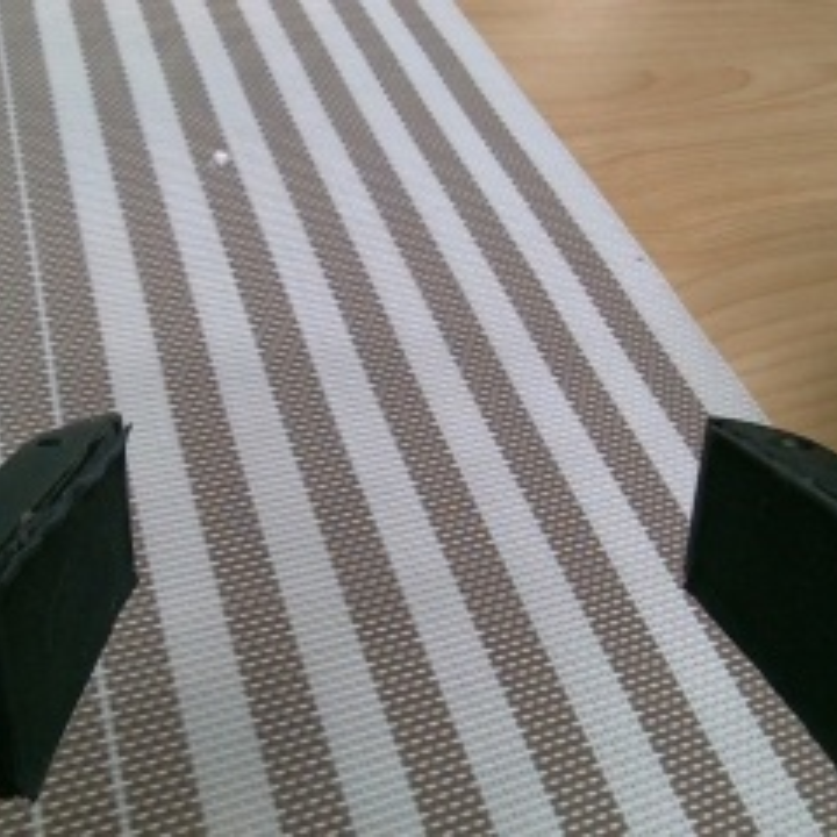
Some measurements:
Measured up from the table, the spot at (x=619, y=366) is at 0mm.
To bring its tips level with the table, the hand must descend 43mm.
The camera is 138mm above the table.
